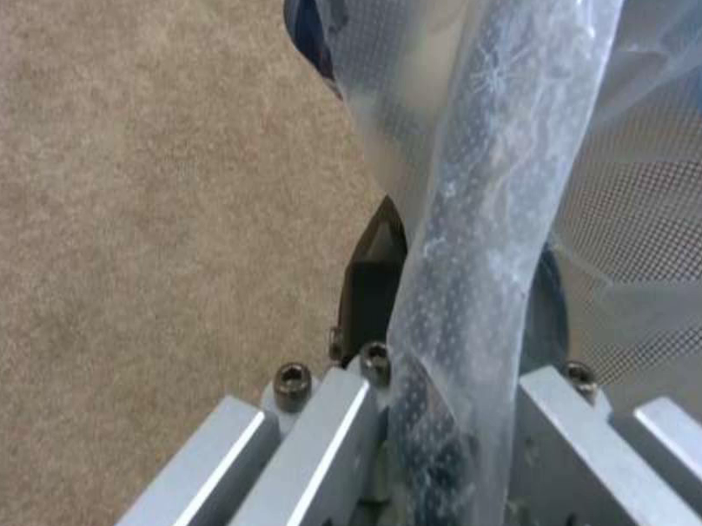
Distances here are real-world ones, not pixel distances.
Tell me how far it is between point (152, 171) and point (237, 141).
It comes to 3.4 inches.
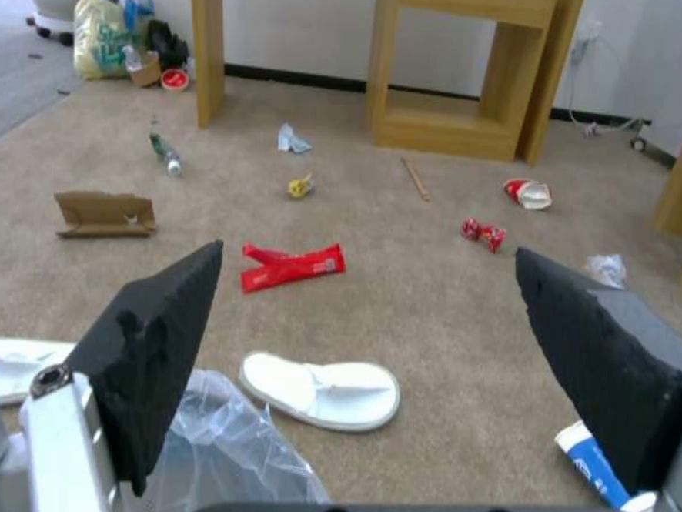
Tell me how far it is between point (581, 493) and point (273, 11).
It comes to 74.2 inches.
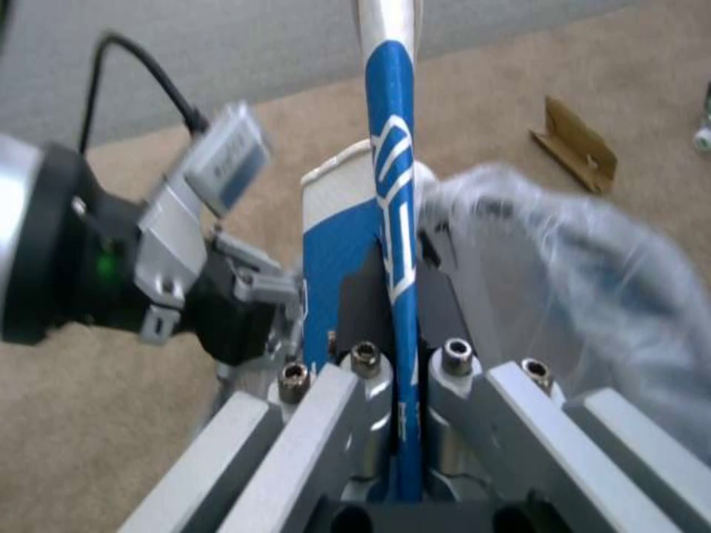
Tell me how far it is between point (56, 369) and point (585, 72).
It comes to 54.9 inches.
